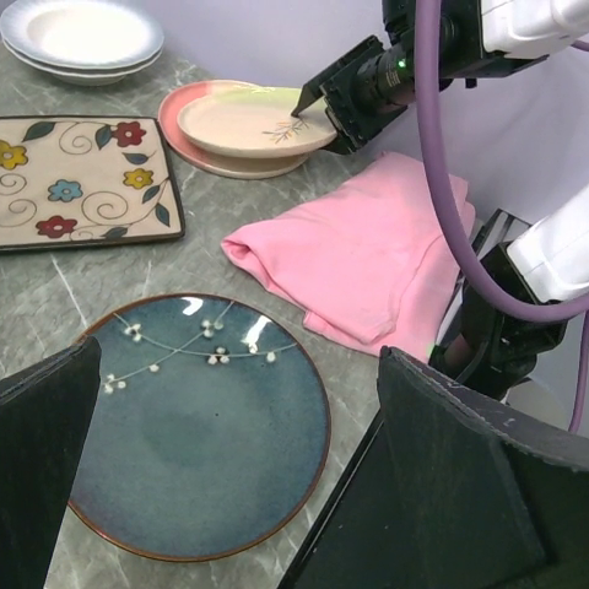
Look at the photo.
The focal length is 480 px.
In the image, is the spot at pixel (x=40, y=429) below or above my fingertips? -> below
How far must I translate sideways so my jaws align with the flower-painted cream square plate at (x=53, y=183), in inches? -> left: 8.6
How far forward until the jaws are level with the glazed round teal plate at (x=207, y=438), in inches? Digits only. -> 2.8
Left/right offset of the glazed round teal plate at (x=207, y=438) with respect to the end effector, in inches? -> left: 1.3
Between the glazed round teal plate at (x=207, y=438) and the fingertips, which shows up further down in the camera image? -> the glazed round teal plate at (x=207, y=438)
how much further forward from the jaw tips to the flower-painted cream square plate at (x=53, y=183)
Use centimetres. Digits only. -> 33.9
